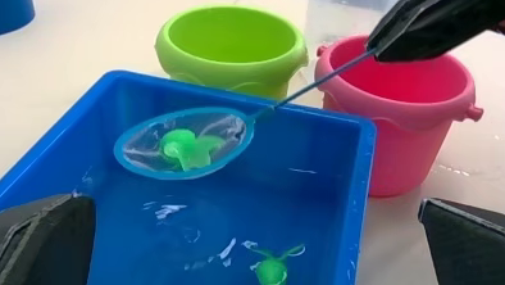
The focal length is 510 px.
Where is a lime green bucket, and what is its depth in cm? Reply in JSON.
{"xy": [230, 48], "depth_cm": 44.4}
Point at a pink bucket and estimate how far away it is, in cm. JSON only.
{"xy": [406, 107], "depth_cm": 31.0}
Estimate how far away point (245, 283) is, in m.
0.29
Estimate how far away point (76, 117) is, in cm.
30.7
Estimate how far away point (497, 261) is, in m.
0.07
